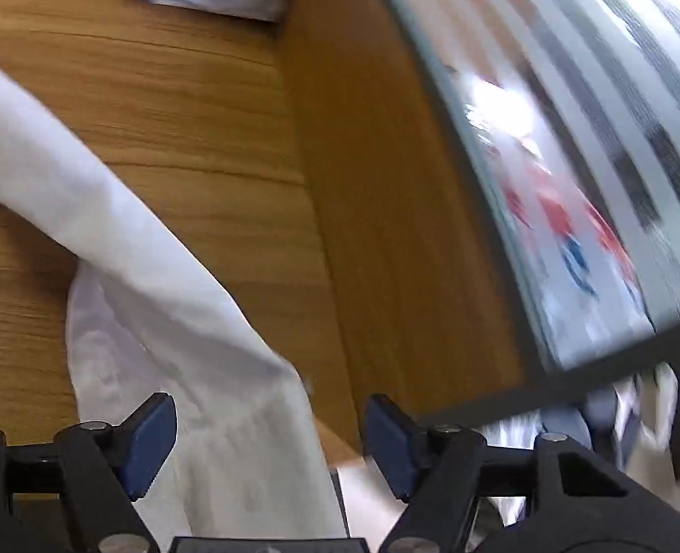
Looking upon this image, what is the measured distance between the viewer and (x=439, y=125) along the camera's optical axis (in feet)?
0.824

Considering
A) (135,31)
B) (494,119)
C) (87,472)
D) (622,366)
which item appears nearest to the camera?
(87,472)

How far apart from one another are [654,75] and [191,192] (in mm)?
262

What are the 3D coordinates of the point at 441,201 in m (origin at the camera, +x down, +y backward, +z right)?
(-0.038, -0.248, 0.053)

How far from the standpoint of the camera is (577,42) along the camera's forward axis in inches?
7.81

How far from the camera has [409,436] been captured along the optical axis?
99 mm

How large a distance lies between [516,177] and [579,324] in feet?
0.244

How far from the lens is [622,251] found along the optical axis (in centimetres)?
17.8

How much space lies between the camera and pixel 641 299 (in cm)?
16.9

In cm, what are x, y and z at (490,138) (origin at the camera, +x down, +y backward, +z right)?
(-6.8, -23.3, 7.7)

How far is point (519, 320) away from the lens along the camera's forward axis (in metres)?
0.205

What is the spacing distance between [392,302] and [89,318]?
160mm

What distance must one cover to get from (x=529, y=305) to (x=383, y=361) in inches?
3.83

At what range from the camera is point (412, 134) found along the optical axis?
0.877 ft

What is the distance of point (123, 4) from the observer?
33.2 cm

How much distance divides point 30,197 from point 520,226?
22.1 cm

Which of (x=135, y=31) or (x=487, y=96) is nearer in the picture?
(x=487, y=96)

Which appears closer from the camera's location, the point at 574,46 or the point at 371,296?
the point at 574,46

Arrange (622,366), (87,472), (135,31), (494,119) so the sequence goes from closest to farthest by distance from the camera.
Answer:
(87,472) → (622,366) → (494,119) → (135,31)

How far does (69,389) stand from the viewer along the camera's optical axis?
207 millimetres

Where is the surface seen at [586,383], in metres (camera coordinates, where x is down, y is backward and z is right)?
(0.041, -0.179, 0.101)

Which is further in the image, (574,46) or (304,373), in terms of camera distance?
(304,373)

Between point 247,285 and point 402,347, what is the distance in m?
0.096
